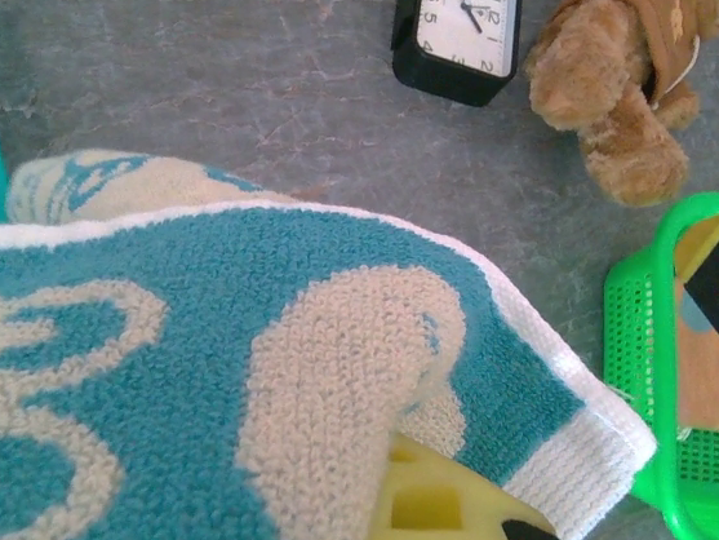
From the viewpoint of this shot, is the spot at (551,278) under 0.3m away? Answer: Nope
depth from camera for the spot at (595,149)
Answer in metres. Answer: The spot at (595,149) sits about 0.417m away.
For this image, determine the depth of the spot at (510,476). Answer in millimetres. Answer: Its depth is about 92mm.
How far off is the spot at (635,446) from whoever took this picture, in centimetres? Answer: About 9.0cm from the camera.
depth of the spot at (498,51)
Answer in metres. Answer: Around 0.445m.
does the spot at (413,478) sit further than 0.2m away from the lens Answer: Nope
